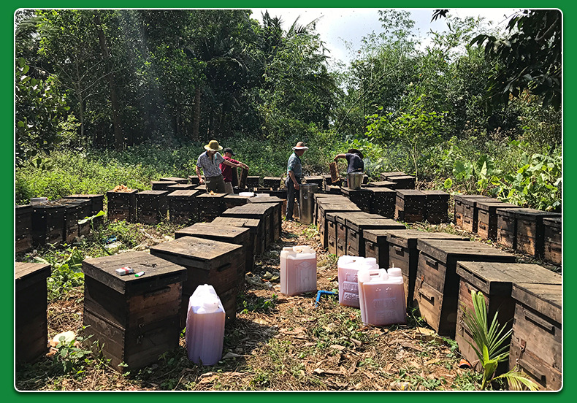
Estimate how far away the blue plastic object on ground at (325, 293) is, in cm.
514.1
